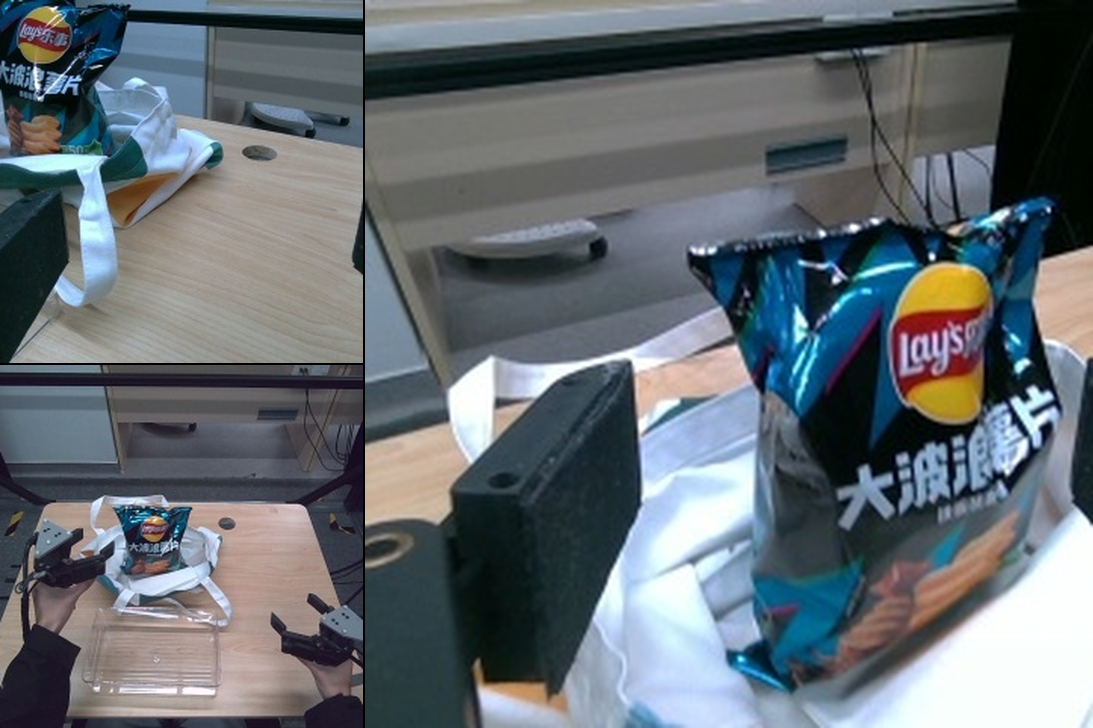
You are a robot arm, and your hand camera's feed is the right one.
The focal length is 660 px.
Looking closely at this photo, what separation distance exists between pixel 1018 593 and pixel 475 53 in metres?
0.97

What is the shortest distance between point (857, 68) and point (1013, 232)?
1345 millimetres

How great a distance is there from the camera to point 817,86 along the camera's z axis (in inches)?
56.29

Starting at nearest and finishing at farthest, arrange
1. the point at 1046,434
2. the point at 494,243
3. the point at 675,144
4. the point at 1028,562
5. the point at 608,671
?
the point at 608,671, the point at 1046,434, the point at 1028,562, the point at 675,144, the point at 494,243

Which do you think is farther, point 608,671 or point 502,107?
point 502,107

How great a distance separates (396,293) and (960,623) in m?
1.30

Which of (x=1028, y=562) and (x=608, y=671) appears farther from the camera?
(x=1028, y=562)

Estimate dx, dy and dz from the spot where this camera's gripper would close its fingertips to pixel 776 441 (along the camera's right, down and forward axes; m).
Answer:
(-0.004, 0.019, 0.114)

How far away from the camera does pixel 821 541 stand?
0.23 m

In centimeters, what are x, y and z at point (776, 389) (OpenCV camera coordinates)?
(1.6, 0.8, 21.1)

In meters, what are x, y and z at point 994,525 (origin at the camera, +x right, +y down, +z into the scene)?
(0.105, 0.064, 0.251)

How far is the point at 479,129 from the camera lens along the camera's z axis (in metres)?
1.24

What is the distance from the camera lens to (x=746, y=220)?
209.5 cm

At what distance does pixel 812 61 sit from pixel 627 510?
1.47 meters

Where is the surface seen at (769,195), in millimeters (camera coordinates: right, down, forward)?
(145, -575, 2249)

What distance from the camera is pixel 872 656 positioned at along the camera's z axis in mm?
266

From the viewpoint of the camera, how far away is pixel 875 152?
5.192 ft

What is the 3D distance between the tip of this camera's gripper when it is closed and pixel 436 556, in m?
0.07

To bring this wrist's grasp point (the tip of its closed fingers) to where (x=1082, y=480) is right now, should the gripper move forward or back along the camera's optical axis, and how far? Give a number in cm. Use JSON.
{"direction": "back", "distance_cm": 1.8}

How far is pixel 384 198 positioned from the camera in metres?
1.25

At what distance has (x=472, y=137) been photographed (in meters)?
1.25

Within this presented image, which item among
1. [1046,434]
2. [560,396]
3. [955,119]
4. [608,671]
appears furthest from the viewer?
[955,119]

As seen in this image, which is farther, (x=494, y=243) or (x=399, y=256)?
(x=494, y=243)

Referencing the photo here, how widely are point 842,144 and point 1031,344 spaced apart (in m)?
1.37

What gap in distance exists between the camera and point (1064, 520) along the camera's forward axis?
300 millimetres

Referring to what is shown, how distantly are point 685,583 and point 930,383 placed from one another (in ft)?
0.56

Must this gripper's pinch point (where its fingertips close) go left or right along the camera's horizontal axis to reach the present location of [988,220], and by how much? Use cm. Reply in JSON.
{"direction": "right", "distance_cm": 8.2}
